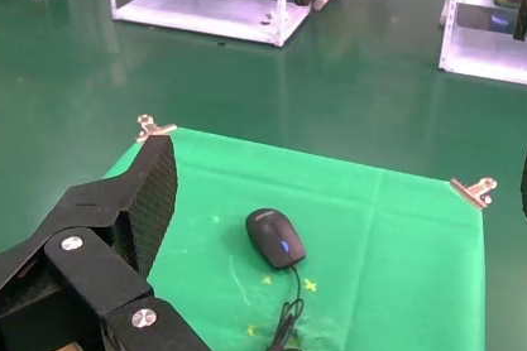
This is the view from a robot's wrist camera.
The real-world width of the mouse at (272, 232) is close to two inches.
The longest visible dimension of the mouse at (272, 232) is four inches.
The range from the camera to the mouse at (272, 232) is twenty-nine inches.
